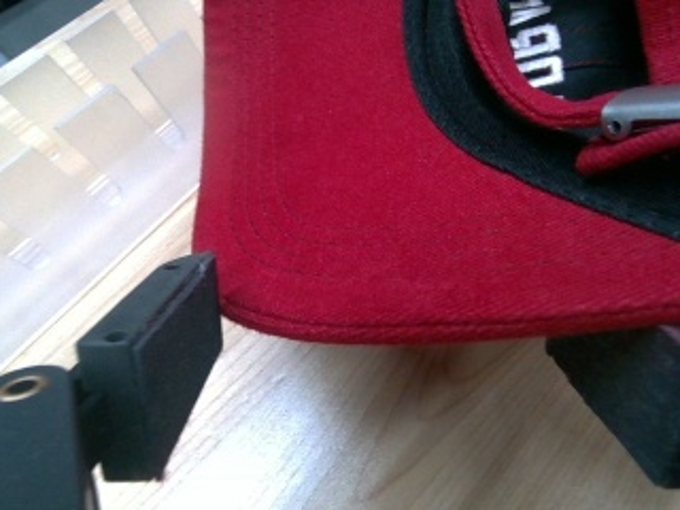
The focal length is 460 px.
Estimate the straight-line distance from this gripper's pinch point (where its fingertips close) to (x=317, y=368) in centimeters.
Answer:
6.4

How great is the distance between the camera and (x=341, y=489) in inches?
5.48

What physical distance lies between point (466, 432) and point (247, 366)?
81mm

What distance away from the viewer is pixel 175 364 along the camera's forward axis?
0.08m

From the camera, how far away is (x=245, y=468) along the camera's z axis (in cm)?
15.0

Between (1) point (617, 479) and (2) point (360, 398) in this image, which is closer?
(1) point (617, 479)

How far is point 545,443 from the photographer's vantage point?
0.13 m

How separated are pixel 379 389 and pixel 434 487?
3.4 cm

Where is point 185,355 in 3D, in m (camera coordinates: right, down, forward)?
(-0.028, 0.018, 0.082)

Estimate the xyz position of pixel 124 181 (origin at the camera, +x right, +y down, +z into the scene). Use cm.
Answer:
(-9.5, -3.2, 20.2)

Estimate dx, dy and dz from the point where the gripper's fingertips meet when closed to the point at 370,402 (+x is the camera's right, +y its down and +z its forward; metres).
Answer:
(0.001, 0.043, 0.040)

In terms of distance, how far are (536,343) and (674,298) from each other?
0.08 metres

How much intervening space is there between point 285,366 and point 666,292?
0.12 m

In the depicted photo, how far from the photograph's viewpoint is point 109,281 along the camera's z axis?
0.21 m

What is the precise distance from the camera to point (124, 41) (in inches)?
9.32

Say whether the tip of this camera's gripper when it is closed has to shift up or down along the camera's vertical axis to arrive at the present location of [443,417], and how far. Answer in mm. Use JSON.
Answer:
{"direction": "down", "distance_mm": 45}

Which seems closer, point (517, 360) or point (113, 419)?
point (113, 419)

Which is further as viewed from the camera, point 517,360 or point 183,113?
point 183,113

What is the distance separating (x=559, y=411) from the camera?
13.6 centimetres

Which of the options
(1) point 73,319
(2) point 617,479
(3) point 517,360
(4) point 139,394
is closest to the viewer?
(4) point 139,394

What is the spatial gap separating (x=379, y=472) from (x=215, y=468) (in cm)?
5.5

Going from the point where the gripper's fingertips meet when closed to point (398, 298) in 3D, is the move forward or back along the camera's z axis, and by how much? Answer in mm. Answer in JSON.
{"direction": "back", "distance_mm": 21}

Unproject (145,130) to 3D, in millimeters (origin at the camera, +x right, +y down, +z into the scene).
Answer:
(-85, -54, 200)

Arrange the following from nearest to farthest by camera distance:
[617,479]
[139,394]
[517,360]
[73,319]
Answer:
[139,394]
[617,479]
[517,360]
[73,319]

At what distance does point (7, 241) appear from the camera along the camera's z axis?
0.18m

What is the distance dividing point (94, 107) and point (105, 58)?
7.2cm

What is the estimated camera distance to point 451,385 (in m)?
0.15
